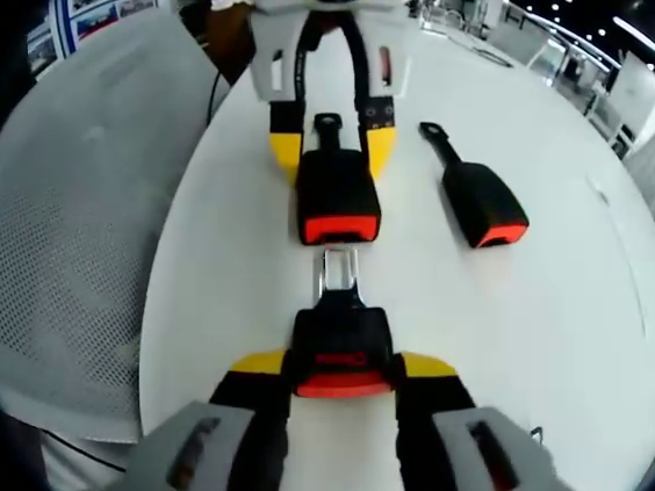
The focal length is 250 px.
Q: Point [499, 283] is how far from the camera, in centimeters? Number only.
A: 14.4
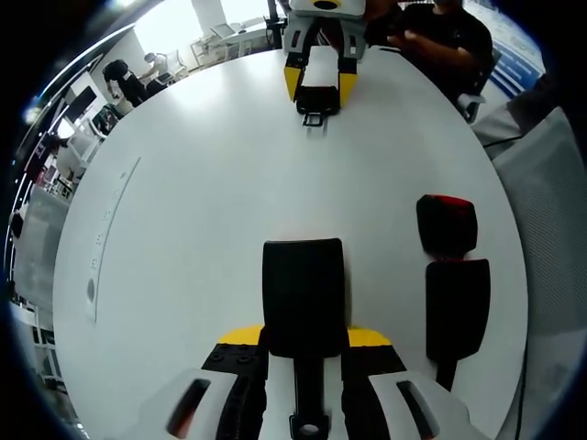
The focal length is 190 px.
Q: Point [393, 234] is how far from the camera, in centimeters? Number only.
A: 14.5
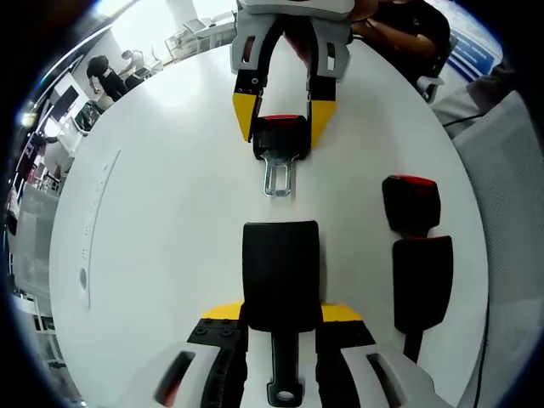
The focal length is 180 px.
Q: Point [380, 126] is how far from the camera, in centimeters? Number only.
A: 16.8
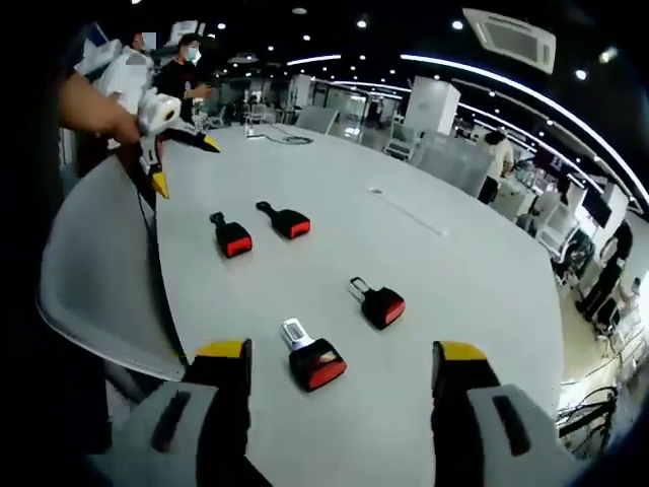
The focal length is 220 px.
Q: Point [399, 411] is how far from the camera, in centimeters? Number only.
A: 17.8
